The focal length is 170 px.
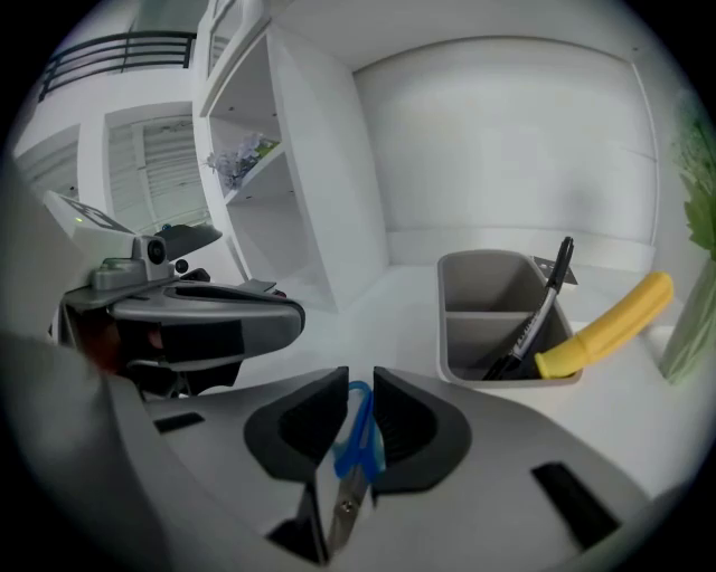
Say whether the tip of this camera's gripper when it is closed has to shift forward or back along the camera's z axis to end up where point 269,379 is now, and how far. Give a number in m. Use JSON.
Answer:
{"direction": "forward", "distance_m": 0.063}

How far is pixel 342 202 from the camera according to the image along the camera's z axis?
25.5 cm

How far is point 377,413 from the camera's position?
0.312ft

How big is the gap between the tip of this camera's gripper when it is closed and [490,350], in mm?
112

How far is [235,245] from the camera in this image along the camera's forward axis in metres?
0.35

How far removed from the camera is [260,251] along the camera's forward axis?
1.288ft

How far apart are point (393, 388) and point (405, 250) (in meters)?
0.36

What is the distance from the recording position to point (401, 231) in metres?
0.39

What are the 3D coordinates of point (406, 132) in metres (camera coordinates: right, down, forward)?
(0.097, -0.329, 0.281)

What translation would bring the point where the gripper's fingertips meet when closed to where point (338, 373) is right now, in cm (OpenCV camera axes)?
(-0.7, 0.3, -0.8)

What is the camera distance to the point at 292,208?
1.484 ft

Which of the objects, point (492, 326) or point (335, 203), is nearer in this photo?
point (492, 326)

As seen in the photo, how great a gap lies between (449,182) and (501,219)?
13.2cm

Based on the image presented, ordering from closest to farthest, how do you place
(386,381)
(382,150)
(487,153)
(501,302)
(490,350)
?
(386,381) → (490,350) → (501,302) → (487,153) → (382,150)

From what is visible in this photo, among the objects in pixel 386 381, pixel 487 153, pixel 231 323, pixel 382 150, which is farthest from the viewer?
pixel 382 150

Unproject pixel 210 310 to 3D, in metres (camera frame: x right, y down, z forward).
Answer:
(-0.074, 0.012, 0.066)

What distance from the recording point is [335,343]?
8.22 inches

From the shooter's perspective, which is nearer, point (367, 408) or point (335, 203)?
point (367, 408)

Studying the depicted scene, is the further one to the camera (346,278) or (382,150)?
(382,150)

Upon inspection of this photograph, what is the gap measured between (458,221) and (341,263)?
266 millimetres

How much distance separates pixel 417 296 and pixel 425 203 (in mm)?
218

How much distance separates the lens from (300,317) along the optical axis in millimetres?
100

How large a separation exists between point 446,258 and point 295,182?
0.649 feet

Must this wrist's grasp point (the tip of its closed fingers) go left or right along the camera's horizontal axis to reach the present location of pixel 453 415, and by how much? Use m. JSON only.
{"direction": "right", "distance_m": 0.042}

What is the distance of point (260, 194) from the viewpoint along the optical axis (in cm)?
33.5

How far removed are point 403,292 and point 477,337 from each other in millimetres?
181

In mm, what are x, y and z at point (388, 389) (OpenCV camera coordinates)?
(15, 58, 84)
